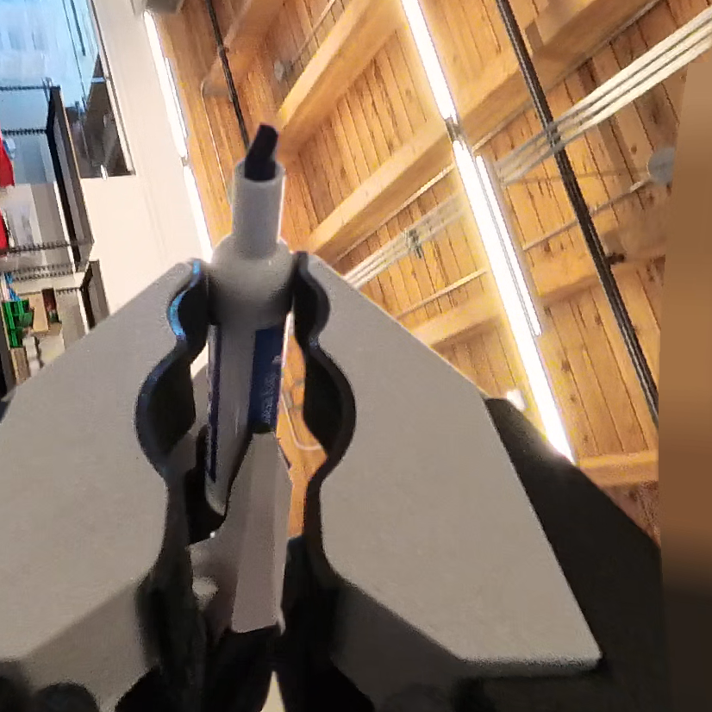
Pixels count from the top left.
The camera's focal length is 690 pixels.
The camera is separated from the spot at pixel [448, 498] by 8.3cm.
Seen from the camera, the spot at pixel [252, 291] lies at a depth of 13.2cm.
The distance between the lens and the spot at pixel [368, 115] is 441.7cm.
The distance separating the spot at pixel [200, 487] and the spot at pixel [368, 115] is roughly 450.0cm.
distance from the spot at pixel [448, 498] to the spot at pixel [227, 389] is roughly 7.8cm
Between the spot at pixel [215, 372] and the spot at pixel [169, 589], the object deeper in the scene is the spot at pixel [215, 372].
